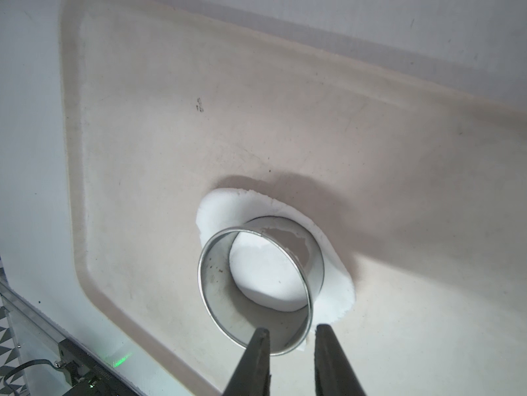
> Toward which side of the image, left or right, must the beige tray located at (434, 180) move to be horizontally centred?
left
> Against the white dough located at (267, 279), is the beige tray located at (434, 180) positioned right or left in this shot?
right
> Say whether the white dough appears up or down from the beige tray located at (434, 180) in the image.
down
